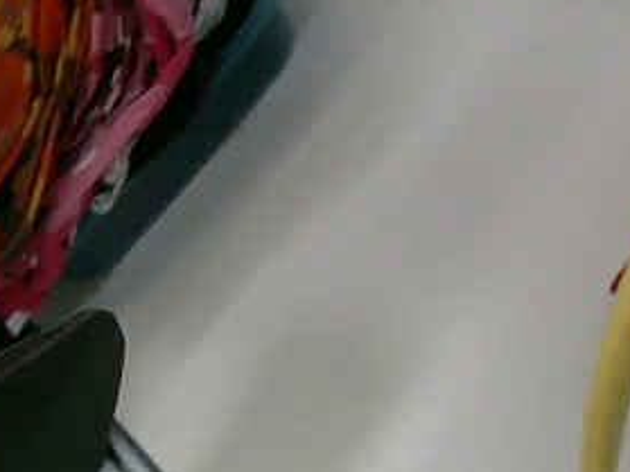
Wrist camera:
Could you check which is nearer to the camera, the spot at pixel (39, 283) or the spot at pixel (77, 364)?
The spot at pixel (77, 364)
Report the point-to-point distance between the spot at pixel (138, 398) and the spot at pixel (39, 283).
4.7 inches
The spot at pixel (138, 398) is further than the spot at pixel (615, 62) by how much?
4.0 inches
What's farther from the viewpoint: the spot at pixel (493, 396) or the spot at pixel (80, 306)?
The spot at pixel (80, 306)
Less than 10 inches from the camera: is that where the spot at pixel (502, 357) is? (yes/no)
No
